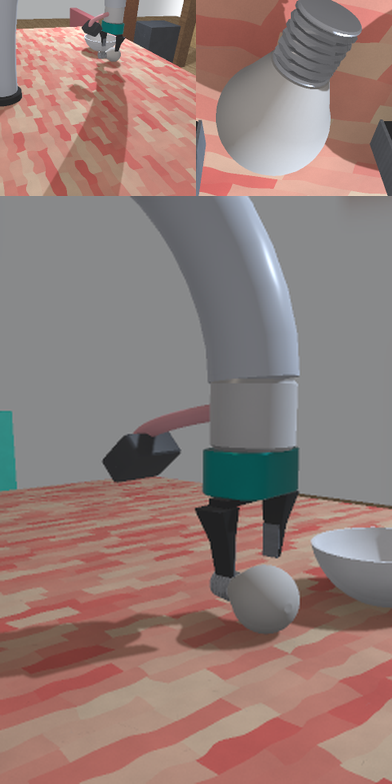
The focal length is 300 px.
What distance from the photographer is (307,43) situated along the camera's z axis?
105 mm

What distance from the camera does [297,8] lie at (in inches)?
4.13

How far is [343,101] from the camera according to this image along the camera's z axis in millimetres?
179

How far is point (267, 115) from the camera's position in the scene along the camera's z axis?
11.6cm

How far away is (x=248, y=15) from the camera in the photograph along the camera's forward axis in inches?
5.26

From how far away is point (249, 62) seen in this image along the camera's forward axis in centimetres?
15.3

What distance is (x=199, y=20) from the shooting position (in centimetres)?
13.3
